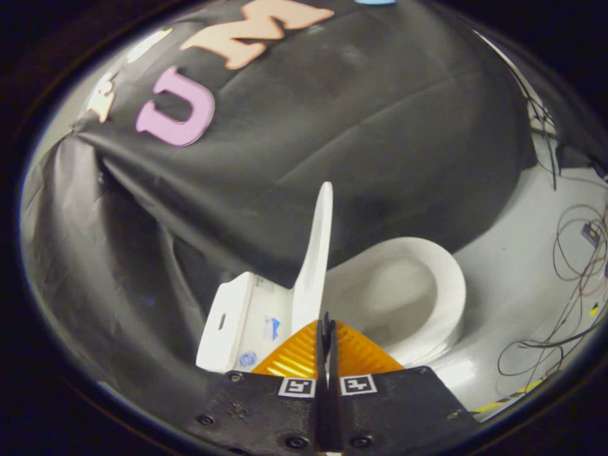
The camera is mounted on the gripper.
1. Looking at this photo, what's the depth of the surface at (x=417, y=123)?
11.3 in
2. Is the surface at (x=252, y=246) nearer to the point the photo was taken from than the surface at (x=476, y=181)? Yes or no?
no
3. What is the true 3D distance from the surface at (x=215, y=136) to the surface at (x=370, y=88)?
12.6 in
